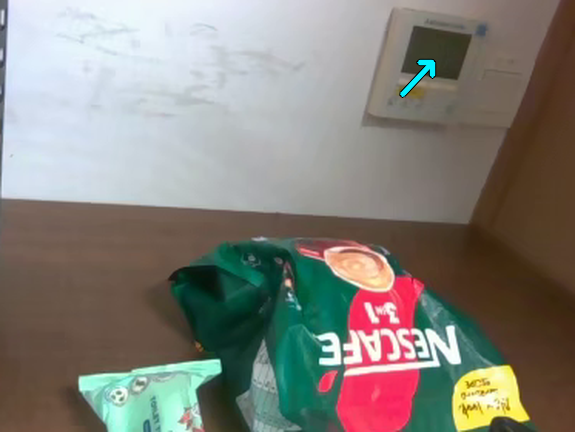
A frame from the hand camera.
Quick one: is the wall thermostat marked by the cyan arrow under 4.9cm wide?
No.
